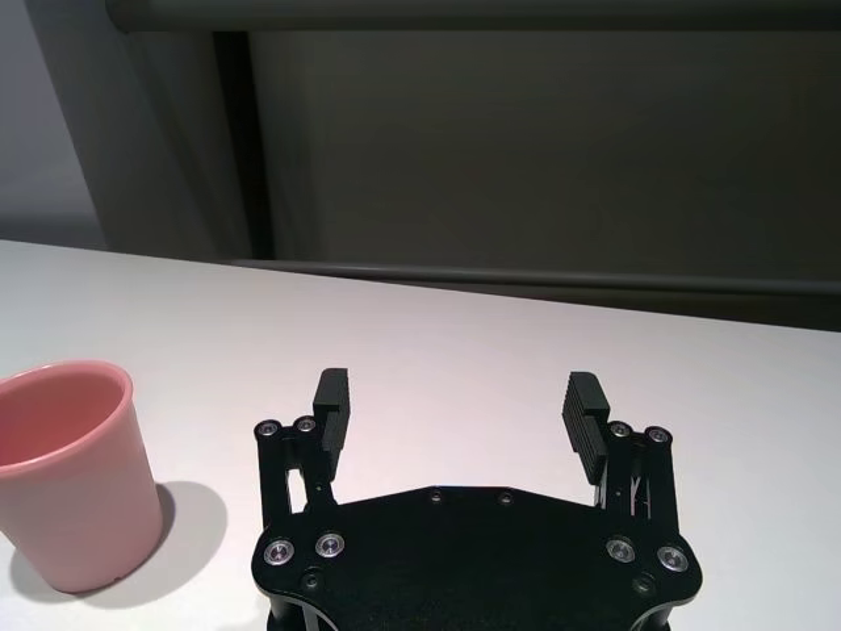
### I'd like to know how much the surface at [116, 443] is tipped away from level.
83°

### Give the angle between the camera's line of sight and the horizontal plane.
30°

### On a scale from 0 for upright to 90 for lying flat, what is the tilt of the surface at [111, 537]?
3°

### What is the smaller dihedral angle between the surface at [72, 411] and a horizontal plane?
86°

